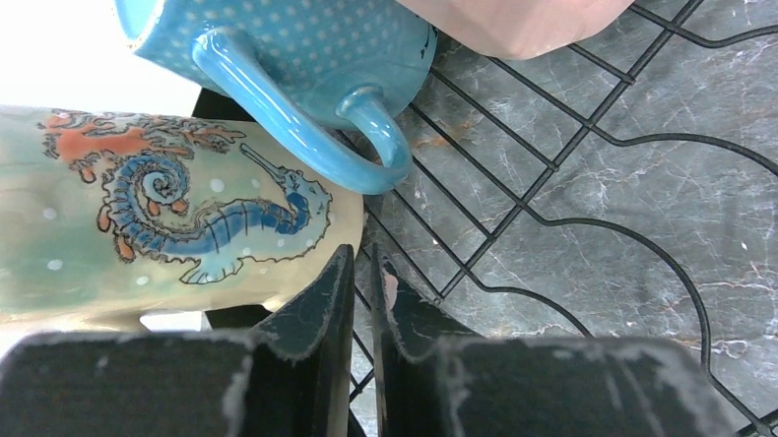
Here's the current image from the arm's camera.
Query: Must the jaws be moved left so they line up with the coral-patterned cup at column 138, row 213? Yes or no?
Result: Yes.
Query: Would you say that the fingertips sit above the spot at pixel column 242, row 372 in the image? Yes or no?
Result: Yes.
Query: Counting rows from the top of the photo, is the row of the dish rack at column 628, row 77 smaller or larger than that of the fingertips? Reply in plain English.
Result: The row number is smaller for the dish rack at column 628, row 77.
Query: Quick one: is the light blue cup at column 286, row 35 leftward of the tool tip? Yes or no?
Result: Yes.
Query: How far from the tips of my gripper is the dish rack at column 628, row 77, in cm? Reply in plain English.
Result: Distance from the fingertips to the dish rack at column 628, row 77: 11.0 cm.
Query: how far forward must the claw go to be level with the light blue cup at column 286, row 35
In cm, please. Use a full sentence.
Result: The remaining forward travel before the fingers are even with the light blue cup at column 286, row 35 is 4.2 cm.
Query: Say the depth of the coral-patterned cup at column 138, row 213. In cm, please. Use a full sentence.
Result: The coral-patterned cup at column 138, row 213 sits 13.2 cm from the camera.
